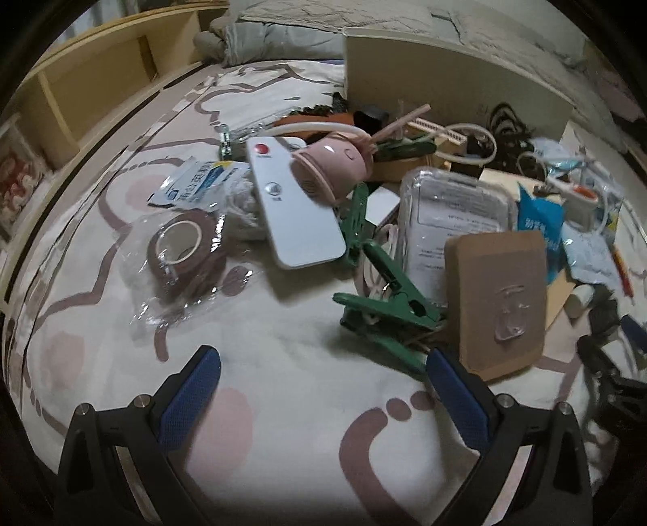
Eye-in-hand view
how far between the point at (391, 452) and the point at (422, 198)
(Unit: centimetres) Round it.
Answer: About 12 cm
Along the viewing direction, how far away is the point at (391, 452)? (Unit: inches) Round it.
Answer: About 3 in
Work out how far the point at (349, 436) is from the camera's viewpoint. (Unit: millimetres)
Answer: About 92 mm
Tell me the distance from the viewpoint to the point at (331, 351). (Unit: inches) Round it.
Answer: About 5 in
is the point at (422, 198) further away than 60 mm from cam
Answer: Yes
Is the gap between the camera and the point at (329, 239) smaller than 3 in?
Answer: No
